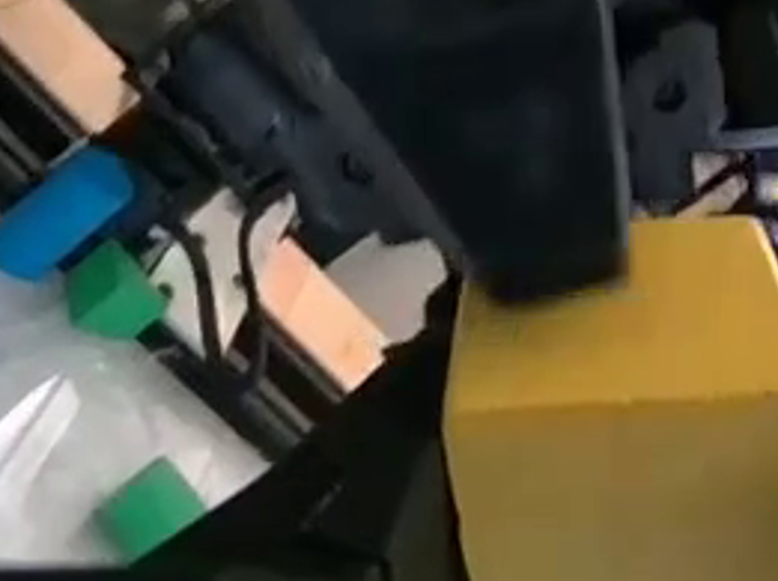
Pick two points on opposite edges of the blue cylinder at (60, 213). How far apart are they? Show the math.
Real size ~ 6.6 cm
Edge pixels: (0, 267), (118, 162)
Apparent size = sqrt((118 - 0)**2 + (267 - 162)**2) = 158 px
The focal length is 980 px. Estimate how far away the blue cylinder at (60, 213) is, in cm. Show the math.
Distance from the camera = focal length * real size / apparent size = 980 * 6.6 / 158 = 40.9 cm
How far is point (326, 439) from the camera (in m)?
0.08
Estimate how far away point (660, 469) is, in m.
0.08
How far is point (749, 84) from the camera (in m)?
0.17
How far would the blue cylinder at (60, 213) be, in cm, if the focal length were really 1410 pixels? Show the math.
Distance from the camera = focal length * real size / apparent size = 1410 * 6.6 / 158 = 58.9 cm
